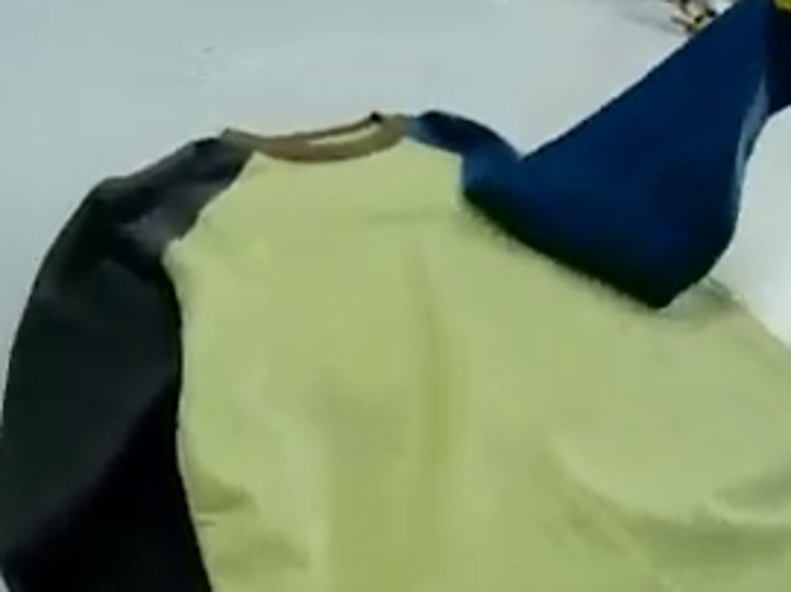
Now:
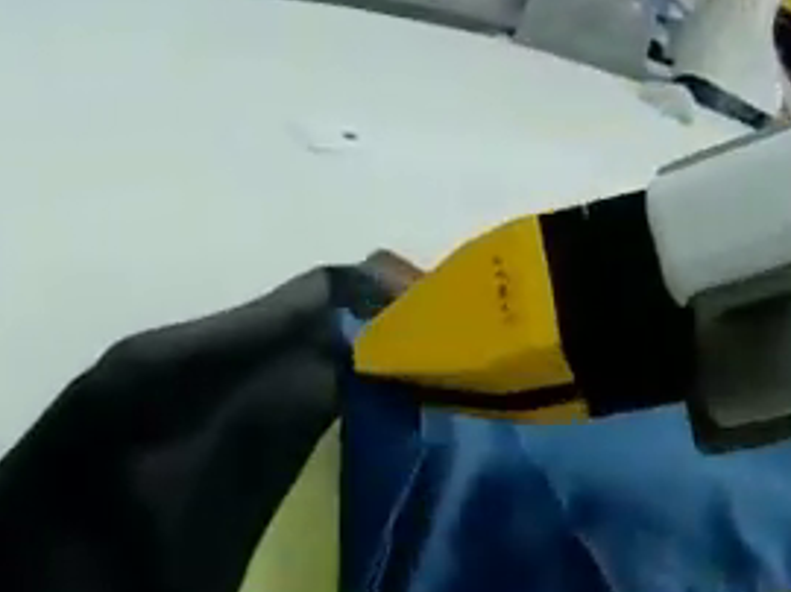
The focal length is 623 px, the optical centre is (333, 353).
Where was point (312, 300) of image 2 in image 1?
[192, 157]
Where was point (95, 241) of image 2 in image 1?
[69, 164]
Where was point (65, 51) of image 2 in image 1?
out of view
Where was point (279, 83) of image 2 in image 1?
[154, 48]
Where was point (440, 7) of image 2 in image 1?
out of view
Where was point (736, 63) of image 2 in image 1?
out of view
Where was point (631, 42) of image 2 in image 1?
out of view
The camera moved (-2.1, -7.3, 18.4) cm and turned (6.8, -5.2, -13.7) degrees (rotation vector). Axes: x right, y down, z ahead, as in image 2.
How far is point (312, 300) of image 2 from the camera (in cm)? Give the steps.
In image 1: (192, 157)
Lens distortion: too large to triangulate
Depth ≈ 19.8 cm
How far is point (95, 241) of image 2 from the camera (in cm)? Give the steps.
In image 1: (69, 164)
Lens distortion: too large to triangulate
Depth ≈ 23.2 cm
